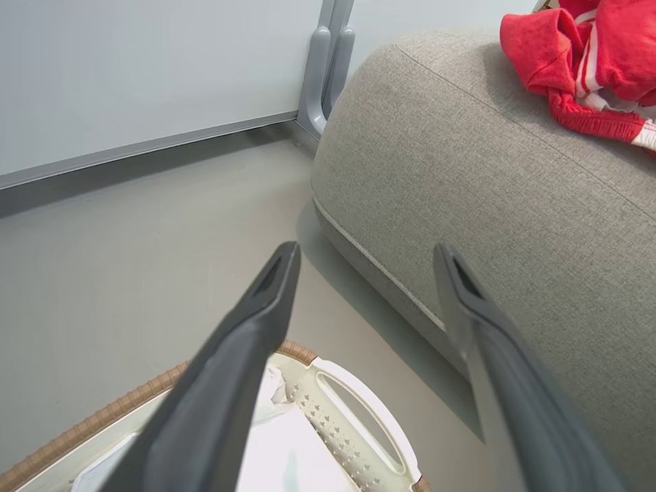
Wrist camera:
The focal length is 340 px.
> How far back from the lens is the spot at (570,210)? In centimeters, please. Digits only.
24.3
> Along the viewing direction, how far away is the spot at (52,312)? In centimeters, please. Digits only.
38.4
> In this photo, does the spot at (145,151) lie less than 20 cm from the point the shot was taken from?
No
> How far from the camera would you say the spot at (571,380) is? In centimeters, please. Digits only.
27.6
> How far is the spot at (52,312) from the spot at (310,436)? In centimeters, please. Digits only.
31.4
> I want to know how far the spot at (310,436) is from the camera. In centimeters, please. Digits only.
30.8
